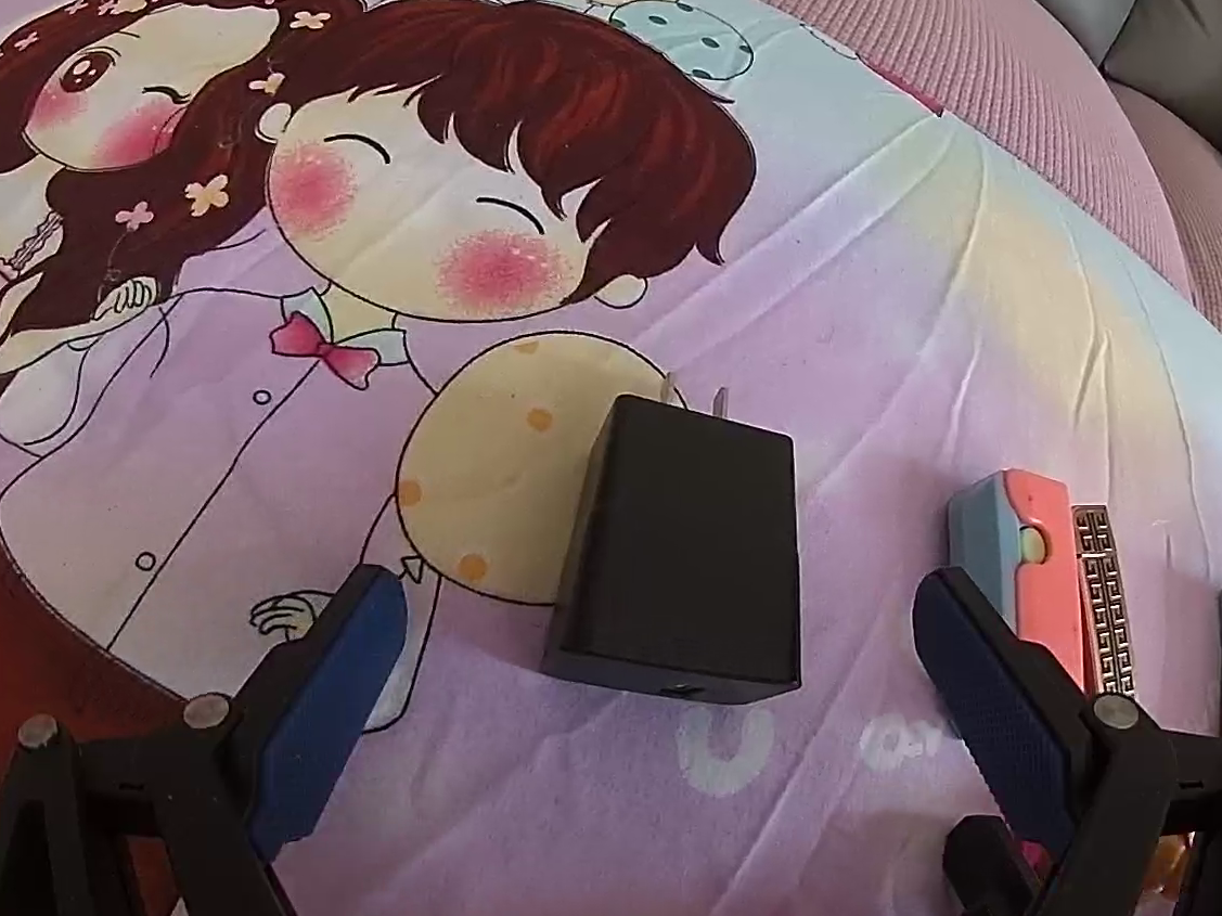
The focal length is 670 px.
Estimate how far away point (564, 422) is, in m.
0.145
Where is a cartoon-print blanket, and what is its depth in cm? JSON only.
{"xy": [264, 239], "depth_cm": 14.0}
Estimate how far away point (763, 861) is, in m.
0.109
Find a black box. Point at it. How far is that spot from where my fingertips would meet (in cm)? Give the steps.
Where the fingertips would meet: at (654, 565), depth ≈ 13.1 cm
Black box: at (679, 576), depth ≈ 10.8 cm
Ahead = object depth - fingertip depth = 10.8 - 13.1 = -2.3 cm
Right of the fingertips ≈ 0.4 cm
Down from the fingertips ≈ -0.4 cm
Straight-line distance = √(ahead² + right² + down²) = √((-2.3)² + 0.4² + (-0.4)²) = 2.4 cm
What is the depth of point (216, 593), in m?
0.102
